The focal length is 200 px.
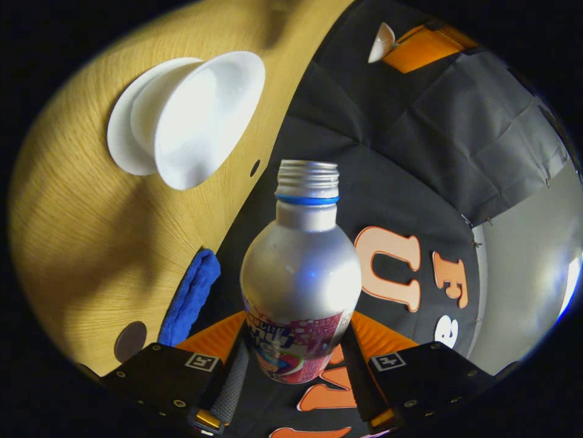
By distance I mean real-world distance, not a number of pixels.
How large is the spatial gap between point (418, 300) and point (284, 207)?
0.715 m

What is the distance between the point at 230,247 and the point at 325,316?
1.580ft

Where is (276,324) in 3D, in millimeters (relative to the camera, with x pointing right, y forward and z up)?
(-7, 75, -53)

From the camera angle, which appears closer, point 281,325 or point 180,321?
point 281,325

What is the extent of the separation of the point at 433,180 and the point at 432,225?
0.766ft

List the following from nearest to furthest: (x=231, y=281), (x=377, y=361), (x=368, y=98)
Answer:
(x=377, y=361), (x=231, y=281), (x=368, y=98)

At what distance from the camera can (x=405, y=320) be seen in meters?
0.475

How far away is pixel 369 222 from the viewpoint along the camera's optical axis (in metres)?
0.562

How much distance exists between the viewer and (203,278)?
1.138 ft

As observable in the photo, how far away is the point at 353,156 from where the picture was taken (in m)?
0.623

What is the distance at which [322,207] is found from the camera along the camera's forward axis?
78 millimetres

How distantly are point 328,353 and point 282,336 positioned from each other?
44 mm

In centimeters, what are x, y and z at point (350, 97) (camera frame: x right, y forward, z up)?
(23.7, 62.9, 56.7)

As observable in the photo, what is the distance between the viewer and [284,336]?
0.077 meters

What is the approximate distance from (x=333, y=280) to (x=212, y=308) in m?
0.470

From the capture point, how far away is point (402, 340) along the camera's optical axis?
0.244 ft

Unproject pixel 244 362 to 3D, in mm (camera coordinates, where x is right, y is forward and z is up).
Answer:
(-28, 81, -94)

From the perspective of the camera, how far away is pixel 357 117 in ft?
2.093

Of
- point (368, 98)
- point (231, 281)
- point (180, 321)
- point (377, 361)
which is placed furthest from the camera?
point (368, 98)

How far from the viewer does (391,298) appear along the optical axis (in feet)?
1.639

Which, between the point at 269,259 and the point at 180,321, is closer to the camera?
the point at 269,259

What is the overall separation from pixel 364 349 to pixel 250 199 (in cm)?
55.0

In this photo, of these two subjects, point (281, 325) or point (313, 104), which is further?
point (313, 104)
